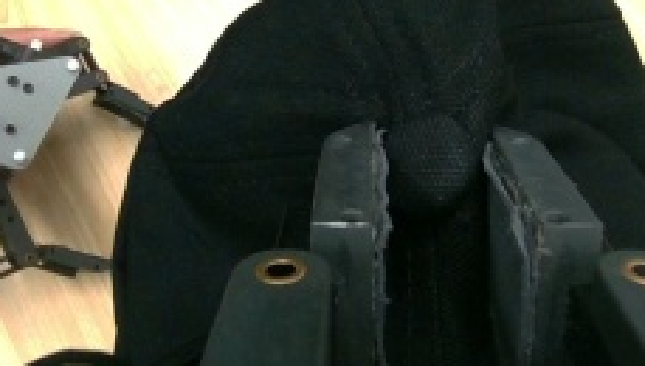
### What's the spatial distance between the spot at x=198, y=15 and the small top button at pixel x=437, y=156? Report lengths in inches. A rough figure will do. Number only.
15

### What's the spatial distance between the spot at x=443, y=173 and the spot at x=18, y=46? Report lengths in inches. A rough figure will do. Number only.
11

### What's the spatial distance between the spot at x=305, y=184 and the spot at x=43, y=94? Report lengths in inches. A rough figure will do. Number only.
9

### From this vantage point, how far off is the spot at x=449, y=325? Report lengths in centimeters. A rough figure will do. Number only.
9

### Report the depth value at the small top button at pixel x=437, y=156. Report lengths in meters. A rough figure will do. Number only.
0.09

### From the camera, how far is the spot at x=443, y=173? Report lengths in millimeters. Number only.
93

